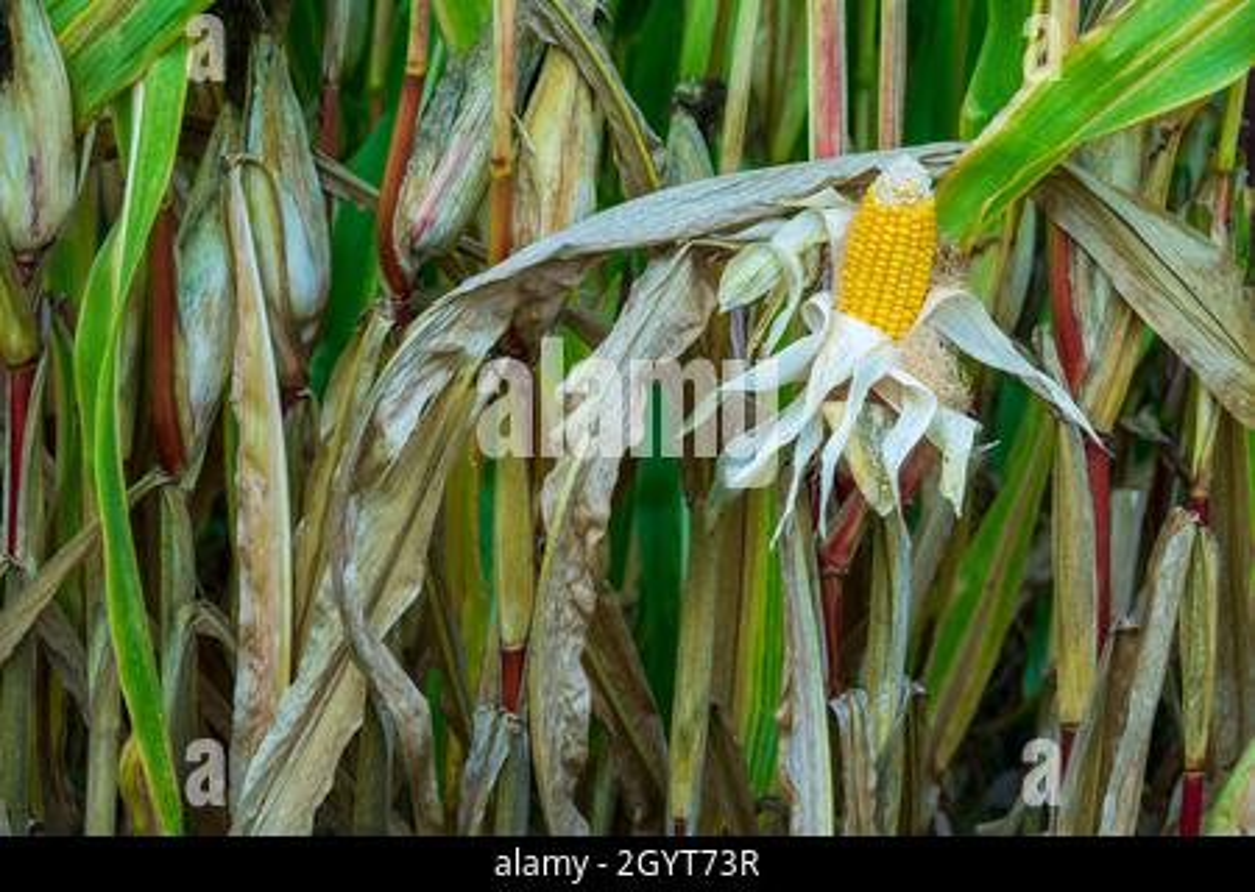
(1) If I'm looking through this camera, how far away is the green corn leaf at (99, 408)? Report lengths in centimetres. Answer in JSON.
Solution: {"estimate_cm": 161.5}
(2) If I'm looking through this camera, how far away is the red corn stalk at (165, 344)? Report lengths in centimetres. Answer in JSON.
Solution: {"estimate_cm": 170.3}
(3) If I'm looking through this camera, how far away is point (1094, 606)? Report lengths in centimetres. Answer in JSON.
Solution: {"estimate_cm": 170.5}
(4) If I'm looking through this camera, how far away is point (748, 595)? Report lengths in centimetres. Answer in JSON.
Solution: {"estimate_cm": 177.5}
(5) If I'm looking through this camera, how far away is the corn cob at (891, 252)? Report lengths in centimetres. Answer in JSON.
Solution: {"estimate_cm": 154.8}
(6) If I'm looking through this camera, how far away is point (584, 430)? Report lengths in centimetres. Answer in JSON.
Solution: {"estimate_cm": 157.2}
